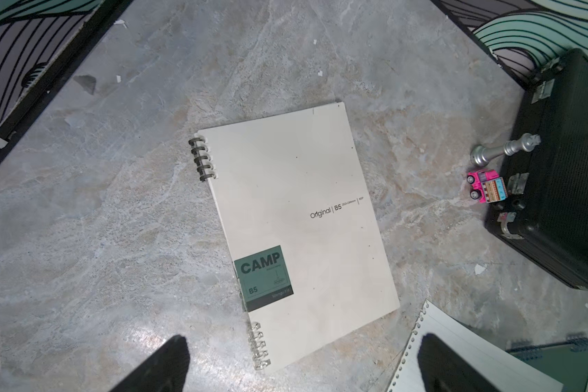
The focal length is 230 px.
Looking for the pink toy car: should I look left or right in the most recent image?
Right
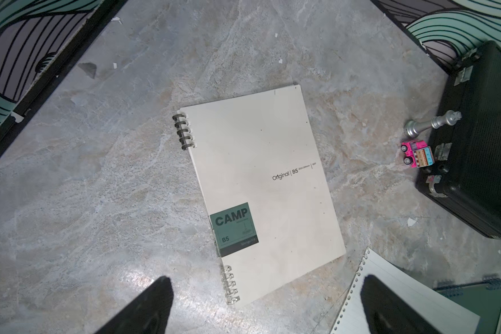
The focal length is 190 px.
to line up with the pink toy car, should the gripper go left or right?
Right
